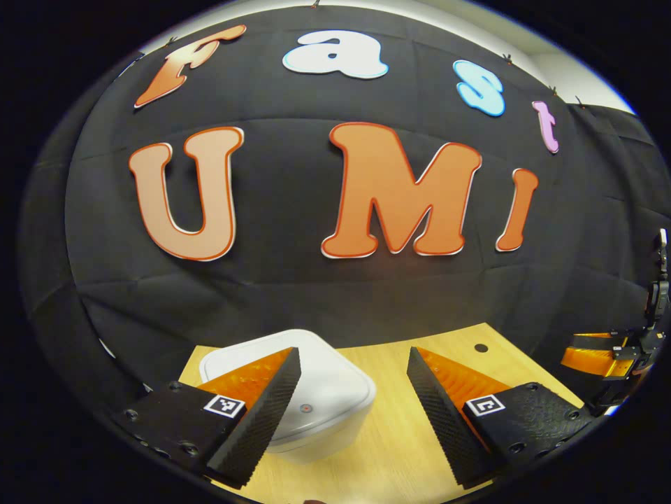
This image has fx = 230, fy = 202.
Q: What distance is pixel (486,255) from the camera at?
A: 22.6 inches.
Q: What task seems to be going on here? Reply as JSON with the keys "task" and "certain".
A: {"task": "moving the open gripper near a white container on the table, possibly to handle it", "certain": false}
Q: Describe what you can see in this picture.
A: A fisheye view shows two black and orange gripper fingers over a wooden table with a white rounded container on it, in front of a black curtain with letters spelling "Fast UMI".
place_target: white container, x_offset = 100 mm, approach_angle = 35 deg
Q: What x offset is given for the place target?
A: The x offset given is 100 mm.
Q: Is the camera closer to the white desktop garbage bin seen at (322,388) than to pixel (395,404)? Write 1 for yes and 0 for no.
A: 1
